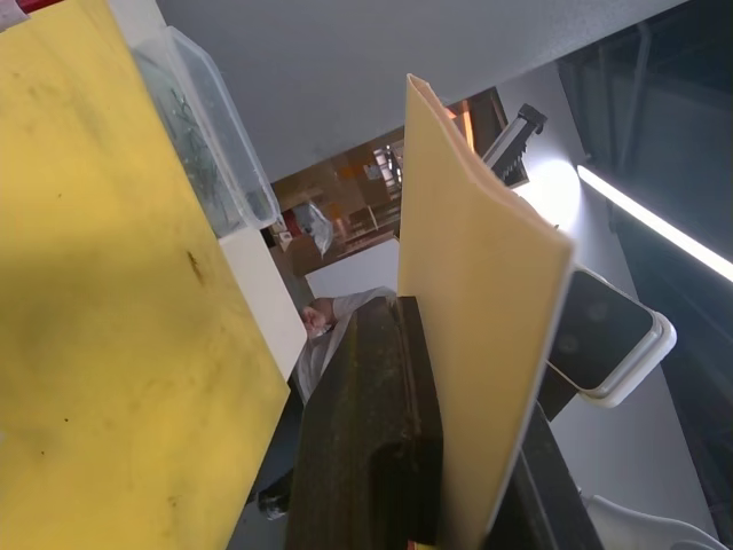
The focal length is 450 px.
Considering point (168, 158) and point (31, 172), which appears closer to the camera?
point (31, 172)

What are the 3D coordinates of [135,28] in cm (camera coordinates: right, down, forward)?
(-25.1, -26.6, 48.3)

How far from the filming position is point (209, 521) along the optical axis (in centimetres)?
25.5

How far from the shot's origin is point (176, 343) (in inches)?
11.65

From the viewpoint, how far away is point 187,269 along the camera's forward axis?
353 mm

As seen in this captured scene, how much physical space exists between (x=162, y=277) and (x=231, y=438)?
0.122 metres

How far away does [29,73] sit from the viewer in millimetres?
256

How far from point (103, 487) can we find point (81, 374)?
51 millimetres

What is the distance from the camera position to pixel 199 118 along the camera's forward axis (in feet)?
1.376

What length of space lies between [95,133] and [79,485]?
223 millimetres

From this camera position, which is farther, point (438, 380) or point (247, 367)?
point (247, 367)

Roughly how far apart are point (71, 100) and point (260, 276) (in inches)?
12.70

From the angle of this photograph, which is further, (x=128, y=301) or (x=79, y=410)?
(x=128, y=301)

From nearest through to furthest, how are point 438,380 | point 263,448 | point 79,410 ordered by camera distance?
point 438,380 < point 79,410 < point 263,448

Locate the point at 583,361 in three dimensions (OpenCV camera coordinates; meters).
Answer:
(0.089, 0.036, 0.188)

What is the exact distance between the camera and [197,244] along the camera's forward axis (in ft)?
1.286

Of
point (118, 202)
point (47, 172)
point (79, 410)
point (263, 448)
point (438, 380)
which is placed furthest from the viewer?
point (263, 448)

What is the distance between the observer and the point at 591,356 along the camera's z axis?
0.186 metres

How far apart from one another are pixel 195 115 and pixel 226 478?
315mm

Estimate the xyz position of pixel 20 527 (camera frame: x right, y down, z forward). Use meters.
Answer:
(-0.120, 0.086, 0.155)

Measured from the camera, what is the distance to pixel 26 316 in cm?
19.0

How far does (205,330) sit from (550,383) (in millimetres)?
248

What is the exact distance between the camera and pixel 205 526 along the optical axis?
25.0 centimetres
